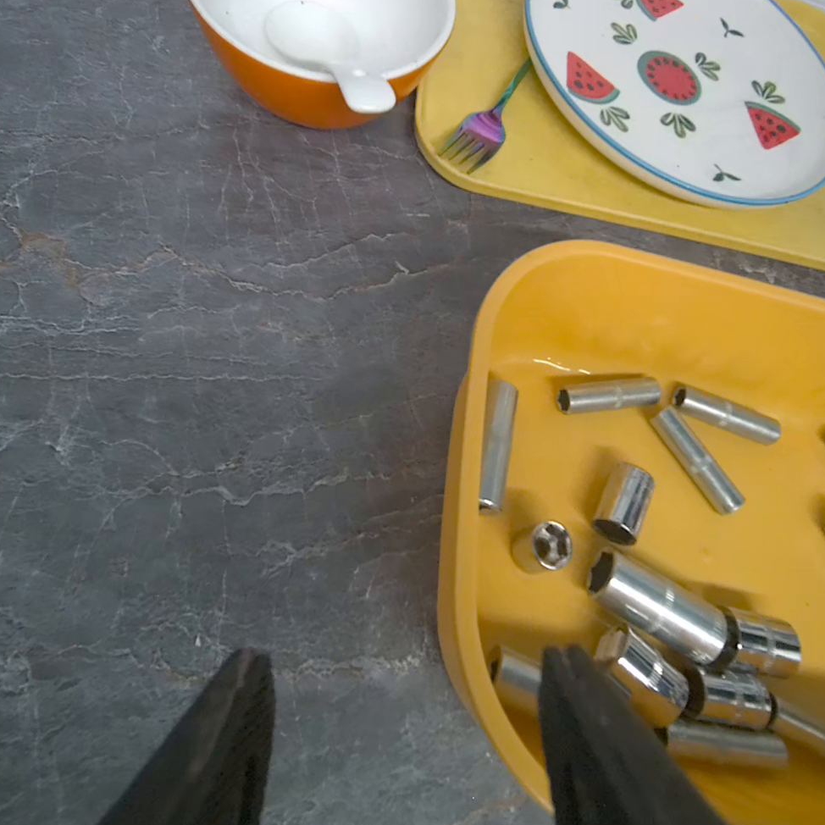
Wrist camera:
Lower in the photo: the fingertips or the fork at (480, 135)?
the fingertips
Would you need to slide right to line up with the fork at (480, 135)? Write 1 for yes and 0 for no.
1
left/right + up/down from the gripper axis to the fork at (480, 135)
right by 39 mm, then up by 49 mm
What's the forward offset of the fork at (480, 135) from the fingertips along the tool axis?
244 mm
